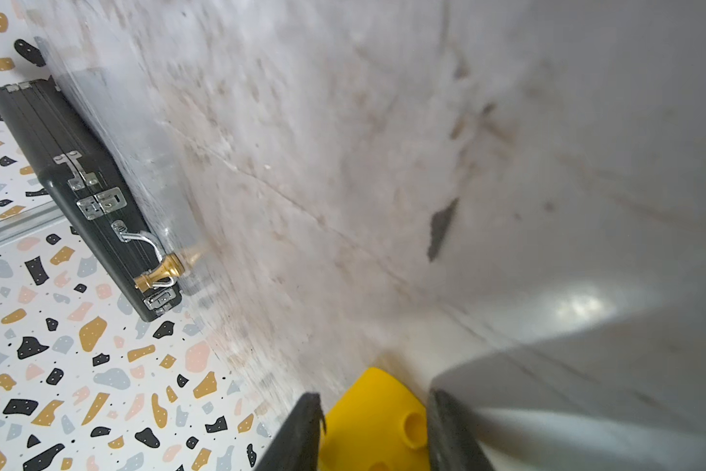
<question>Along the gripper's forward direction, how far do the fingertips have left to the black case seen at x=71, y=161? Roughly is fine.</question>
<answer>~27 centimetres</answer>
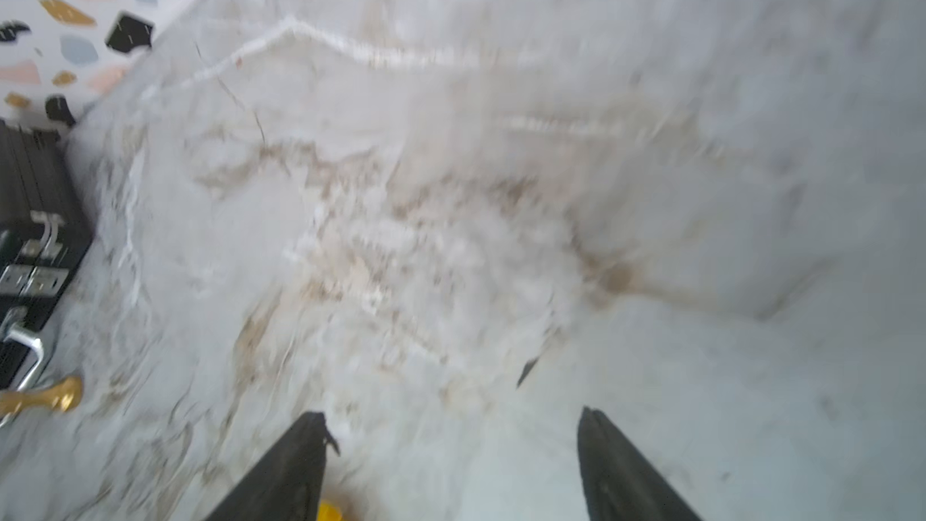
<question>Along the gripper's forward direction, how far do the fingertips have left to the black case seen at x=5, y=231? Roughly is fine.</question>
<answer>~22 centimetres</answer>
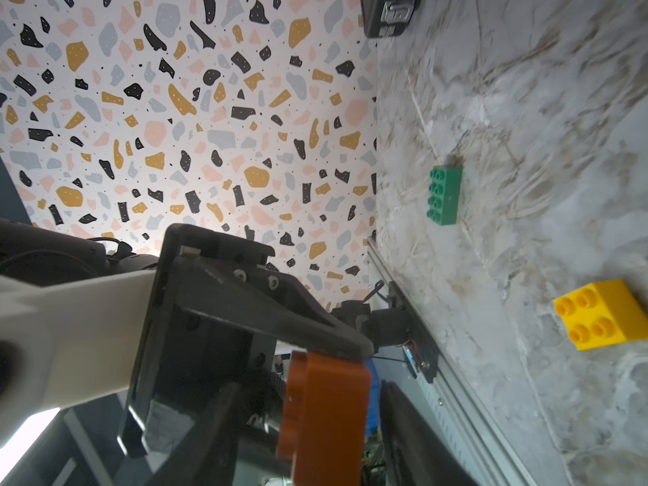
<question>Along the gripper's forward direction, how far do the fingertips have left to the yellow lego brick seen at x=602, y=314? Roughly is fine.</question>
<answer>~6 centimetres</answer>
